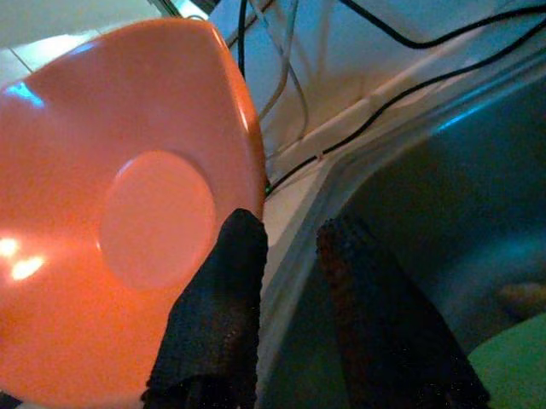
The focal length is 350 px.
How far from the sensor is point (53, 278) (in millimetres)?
197

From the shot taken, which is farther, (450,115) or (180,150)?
(450,115)

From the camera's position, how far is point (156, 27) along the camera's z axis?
15.7cm

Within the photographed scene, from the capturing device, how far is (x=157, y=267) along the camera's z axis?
0.188 meters

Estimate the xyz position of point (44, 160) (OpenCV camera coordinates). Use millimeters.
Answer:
(-140, -22, 205)

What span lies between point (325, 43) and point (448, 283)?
0.293m

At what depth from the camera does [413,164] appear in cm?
31.1

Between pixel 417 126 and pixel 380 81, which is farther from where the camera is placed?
pixel 380 81

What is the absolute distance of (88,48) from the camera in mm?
180

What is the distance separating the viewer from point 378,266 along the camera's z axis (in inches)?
2.81

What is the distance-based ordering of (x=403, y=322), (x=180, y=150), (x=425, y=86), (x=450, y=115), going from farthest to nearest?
(x=425, y=86) > (x=450, y=115) > (x=180, y=150) > (x=403, y=322)

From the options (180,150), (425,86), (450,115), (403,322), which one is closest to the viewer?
(403,322)

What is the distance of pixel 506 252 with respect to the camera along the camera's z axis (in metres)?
0.321

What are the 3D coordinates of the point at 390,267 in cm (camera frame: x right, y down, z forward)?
(2.5, 1.5, 7.2)

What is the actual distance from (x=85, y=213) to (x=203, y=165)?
95 mm

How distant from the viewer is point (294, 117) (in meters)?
0.464

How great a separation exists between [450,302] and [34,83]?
37.2cm

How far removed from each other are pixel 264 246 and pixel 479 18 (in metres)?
0.354

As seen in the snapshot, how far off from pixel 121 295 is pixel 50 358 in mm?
43

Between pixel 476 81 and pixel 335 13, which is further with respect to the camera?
pixel 335 13

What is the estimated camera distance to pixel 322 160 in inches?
17.38

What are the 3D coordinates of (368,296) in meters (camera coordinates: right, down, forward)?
(0.019, 0.020, 0.066)

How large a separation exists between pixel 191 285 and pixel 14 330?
0.166 m
